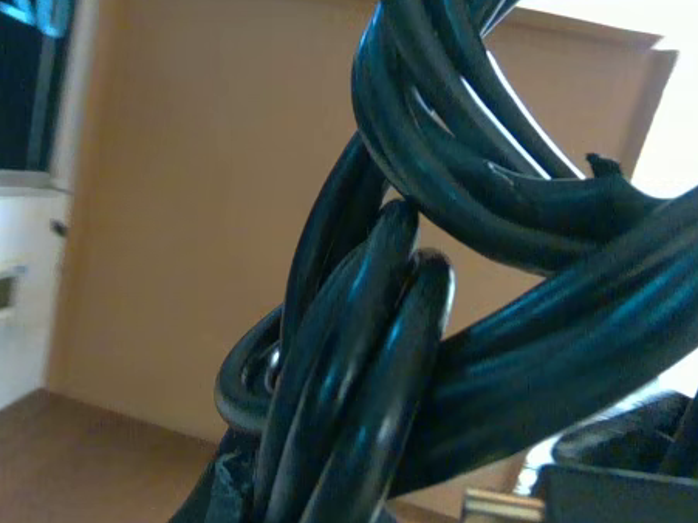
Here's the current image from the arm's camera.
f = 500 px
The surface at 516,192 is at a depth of 0.079 metres.
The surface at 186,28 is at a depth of 0.791 metres.
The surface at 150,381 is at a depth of 0.879 metres.
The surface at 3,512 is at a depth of 0.587 metres.
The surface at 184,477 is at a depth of 0.763 metres.
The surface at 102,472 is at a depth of 0.714 metres.
